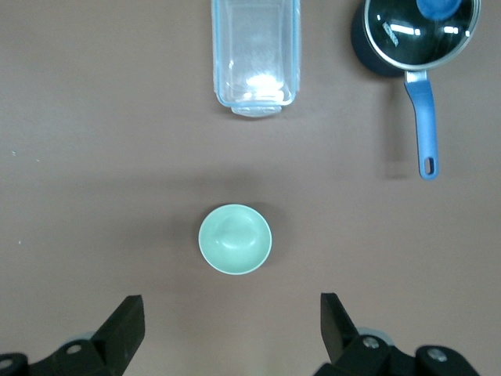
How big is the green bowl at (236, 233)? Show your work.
True span ~ 13.7 cm
Edge pixels: (199, 239), (271, 239)
Span in the image = 271 - 199 = 72 px
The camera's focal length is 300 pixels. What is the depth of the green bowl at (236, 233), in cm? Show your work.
Depth = focal length * true span / span in the image = 300 * 13.7 / 72 = 57.1 cm
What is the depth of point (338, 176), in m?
0.584
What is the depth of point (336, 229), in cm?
60.0
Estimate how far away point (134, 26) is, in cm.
55.0
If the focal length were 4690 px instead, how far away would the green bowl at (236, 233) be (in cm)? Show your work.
Depth = focal length * true span / span in the image = 4690 * 13.7 / 72 = 892.4 cm
